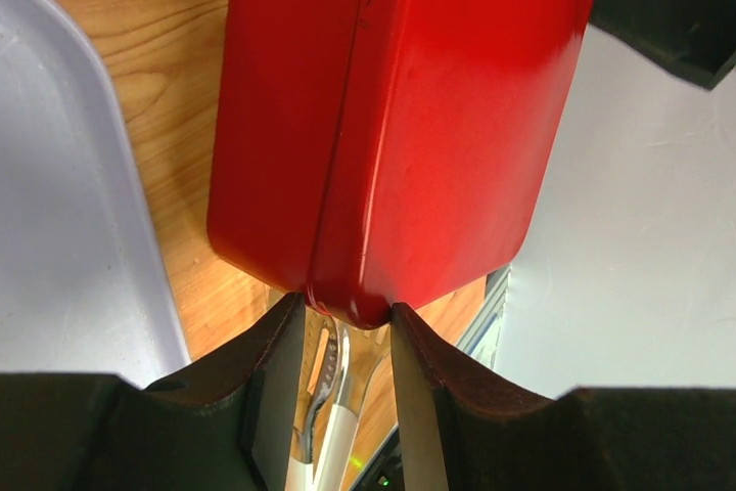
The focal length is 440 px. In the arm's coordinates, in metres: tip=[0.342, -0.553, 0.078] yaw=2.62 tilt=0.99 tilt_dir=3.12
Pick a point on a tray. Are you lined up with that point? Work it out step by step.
Tray: at (41, 296)
Where the gripper would land, going straight down: (230, 253)
Offset right in the picture ~ -0.068 m
Offset up in the picture ~ 0.014 m, ignoring height (the point only appears below the landing spot because of the viewpoint)
Picture right, in the arm's axes = (cos(yaw), sin(yaw)) = (cos(2.62), sin(2.62)) = (-0.867, 0.498)
Picture up, in the arm's axes = (-sin(yaw), cos(yaw)) = (-0.498, -0.867)
Move = offset right * picture right + offset up * picture up = -0.068 * (-0.867, 0.498) + 0.014 * (-0.498, -0.867) = (0.052, -0.046) m
Goal = tip + move = (0.342, -0.553) + (0.052, -0.046) = (0.394, -0.599) m
Distance to move = sqrt(0.052**2 + (-0.046)**2) = 0.069 m
Lined up (within 0.02 m)? 0.069 >= 0.02, so no
